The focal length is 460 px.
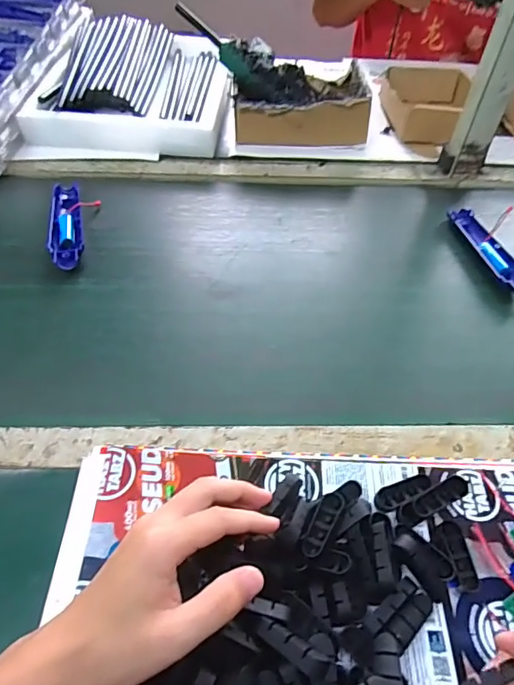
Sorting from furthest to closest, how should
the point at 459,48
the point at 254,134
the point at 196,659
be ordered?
the point at 459,48
the point at 254,134
the point at 196,659

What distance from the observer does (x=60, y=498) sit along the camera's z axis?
14.20 inches

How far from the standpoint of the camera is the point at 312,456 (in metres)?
0.39

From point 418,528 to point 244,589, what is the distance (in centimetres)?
15.5

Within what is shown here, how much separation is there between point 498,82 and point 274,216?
1.086ft

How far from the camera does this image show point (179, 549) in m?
0.27

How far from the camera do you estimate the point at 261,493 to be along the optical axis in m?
0.34

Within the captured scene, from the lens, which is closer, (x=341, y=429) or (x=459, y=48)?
(x=341, y=429)

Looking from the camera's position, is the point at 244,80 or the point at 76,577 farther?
the point at 244,80

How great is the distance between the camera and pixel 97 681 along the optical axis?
0.807ft

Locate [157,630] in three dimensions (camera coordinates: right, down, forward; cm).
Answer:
(-5.4, 15.6, 25.1)

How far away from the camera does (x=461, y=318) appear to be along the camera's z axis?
1.765 ft

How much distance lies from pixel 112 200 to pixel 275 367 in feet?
1.14

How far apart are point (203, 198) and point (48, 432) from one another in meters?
0.40

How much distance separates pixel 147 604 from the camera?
10.03 inches

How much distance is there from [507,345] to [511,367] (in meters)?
0.04

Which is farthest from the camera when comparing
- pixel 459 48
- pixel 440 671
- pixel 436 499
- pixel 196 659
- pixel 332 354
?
pixel 459 48

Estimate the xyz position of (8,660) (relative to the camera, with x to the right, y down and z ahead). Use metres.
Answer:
(-0.137, 0.175, 0.255)

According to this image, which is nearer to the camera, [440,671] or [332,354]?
[440,671]

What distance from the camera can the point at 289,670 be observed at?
263 mm

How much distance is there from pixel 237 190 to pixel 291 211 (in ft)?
0.30

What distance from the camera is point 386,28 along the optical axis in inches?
41.42

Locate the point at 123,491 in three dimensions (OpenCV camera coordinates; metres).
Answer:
(-0.104, 0.115, 0.358)
